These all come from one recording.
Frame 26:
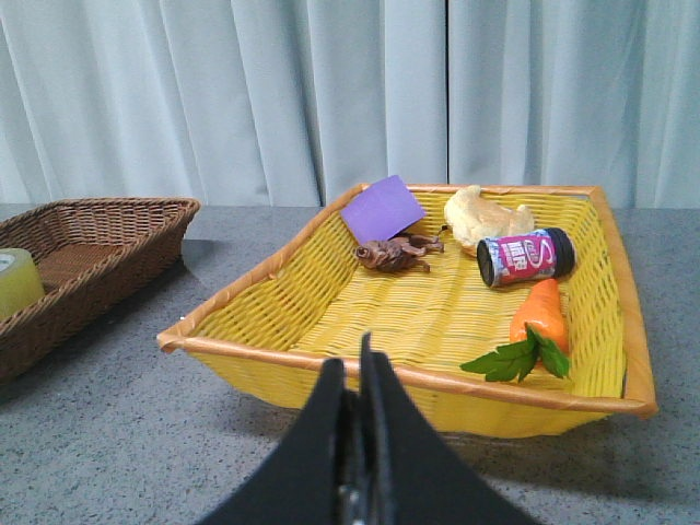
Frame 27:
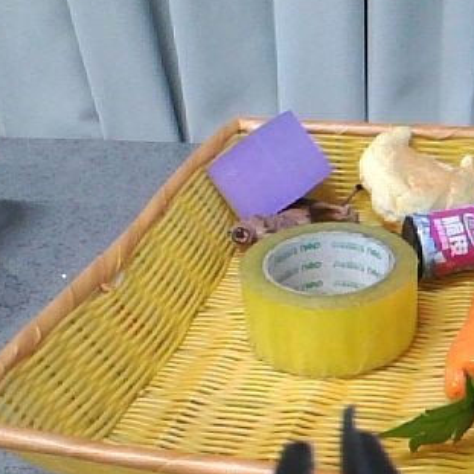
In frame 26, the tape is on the left.
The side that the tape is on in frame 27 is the right.
